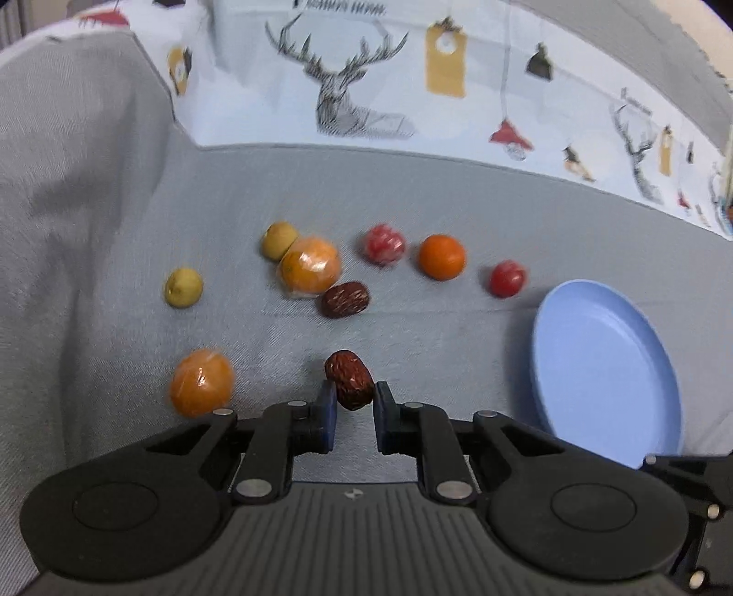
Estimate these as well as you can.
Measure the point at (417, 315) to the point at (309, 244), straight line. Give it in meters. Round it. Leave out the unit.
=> 0.09
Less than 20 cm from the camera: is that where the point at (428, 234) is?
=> no
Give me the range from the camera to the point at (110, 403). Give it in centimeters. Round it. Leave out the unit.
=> 16
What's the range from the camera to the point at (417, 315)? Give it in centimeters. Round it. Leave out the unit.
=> 25
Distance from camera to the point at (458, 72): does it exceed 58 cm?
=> no
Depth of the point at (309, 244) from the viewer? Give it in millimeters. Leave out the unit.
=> 221
